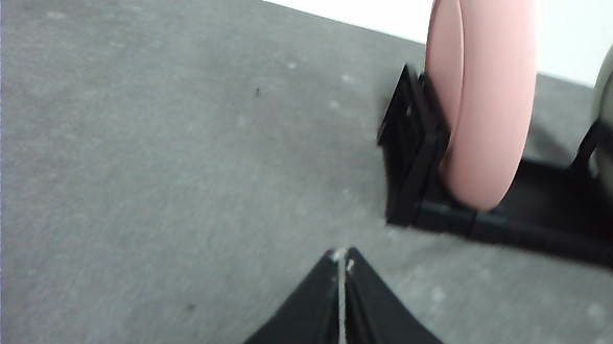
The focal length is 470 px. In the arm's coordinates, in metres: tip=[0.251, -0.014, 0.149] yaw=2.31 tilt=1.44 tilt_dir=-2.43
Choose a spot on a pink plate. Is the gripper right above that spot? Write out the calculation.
Pink plate: at (484, 56)
Spot straight below the gripper: below the image
Offset right in the image: about 0.075 m
Offset up in the image: about 0.168 m
Image right, in the arm's axes = (cos(yaw), sin(yaw)) = (cos(2.31), sin(2.31)) = (-0.674, 0.739)
Image up, in the arm's axes = (-sin(yaw), cos(yaw)) = (-0.739, -0.674)
Move = offset right * image right + offset up * image up = 0.075 * (-0.674, 0.739) + 0.168 * (-0.739, -0.674) = (-0.175, -0.058) m
New position = tip + move = (0.251, -0.014) + (-0.175, -0.058) = (0.076, -0.072) m
Distance to move = sqrt((-0.175)^2 + (-0.058)^2) = 0.184 m
Lined up (within 0.02 m)? 0.184 >= 0.02, so no
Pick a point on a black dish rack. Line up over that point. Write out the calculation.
Black dish rack: at (417, 161)
Spot straight below the gripper: below the image
Offset right in the image: about 0.066 m
Offset up in the image: about 0.186 m
Image right, in the arm's axes = (cos(yaw), sin(yaw)) = (cos(2.31), sin(2.31)) = (-0.674, 0.739)
Image up, in the arm's axes = (-sin(yaw), cos(yaw)) = (-0.739, -0.674)
Move = offset right * image right + offset up * image up = 0.066 * (-0.674, 0.739) + 0.186 * (-0.739, -0.674) = (-0.182, -0.077) m
New position = tip + move = (0.251, -0.014) + (-0.182, -0.077) = (0.069, -0.091) m
Distance to move = sqrt((-0.182)^2 + (-0.077)^2) = 0.198 m
Lined up before moving (within 0.02 m)? 0.198 >= 0.02, so no
